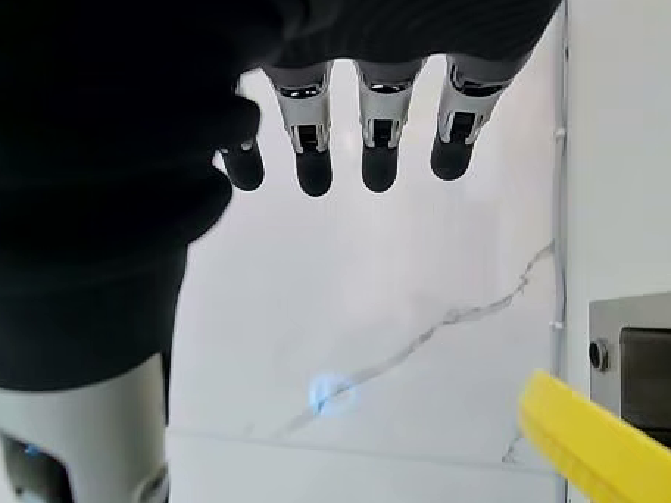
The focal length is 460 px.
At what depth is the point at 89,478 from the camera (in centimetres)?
7.2

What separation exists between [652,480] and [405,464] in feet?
1.358

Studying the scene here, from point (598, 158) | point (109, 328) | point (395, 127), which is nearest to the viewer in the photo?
point (109, 328)

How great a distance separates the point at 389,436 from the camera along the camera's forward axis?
530 mm

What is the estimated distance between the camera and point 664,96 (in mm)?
366

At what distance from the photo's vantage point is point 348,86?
0.564 metres

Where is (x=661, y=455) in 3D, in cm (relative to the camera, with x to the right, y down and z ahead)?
(10.4, 6.5, 14.9)

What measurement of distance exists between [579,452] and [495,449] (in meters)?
0.368

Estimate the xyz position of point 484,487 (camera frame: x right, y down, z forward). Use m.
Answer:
(0.161, 0.254, 0.503)

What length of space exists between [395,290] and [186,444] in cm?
32.1

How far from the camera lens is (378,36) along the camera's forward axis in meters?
0.084

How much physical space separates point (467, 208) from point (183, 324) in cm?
37.6

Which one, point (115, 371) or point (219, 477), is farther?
point (219, 477)

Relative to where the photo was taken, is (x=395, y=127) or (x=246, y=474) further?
(x=246, y=474)

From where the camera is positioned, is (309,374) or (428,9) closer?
(428,9)

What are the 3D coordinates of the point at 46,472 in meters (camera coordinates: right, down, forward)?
(-0.044, 0.033, 0.071)

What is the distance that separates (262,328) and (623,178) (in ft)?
1.357

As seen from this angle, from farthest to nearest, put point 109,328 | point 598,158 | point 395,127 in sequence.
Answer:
point 598,158
point 395,127
point 109,328

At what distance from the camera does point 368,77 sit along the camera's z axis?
12.8cm

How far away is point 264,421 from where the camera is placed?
1.839 feet

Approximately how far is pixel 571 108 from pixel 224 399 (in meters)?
0.522

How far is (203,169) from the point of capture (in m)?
0.063

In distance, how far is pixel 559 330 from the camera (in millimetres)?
494
